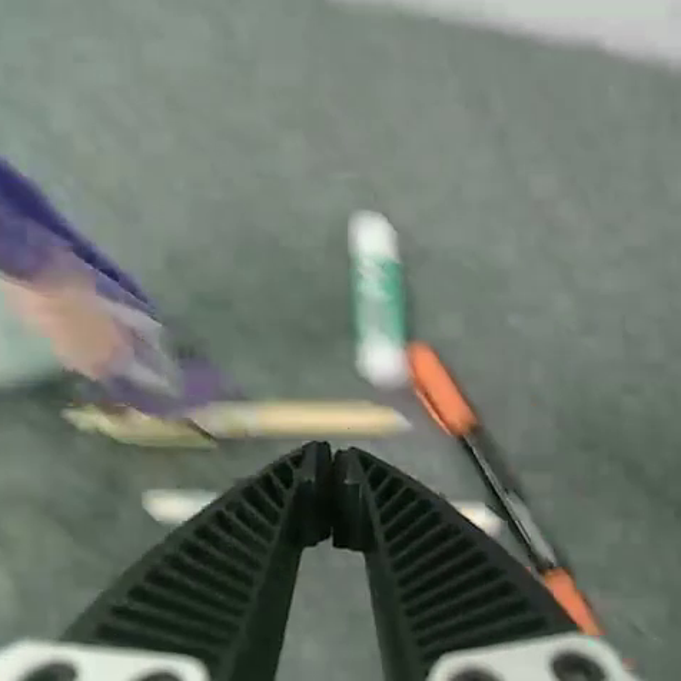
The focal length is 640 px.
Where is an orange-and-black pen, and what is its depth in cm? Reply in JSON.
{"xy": [438, 394], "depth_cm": 28.8}
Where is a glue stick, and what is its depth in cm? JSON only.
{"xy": [381, 362], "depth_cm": 28.6}
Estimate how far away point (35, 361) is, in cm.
30.0
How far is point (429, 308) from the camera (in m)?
0.316
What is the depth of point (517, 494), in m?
0.280
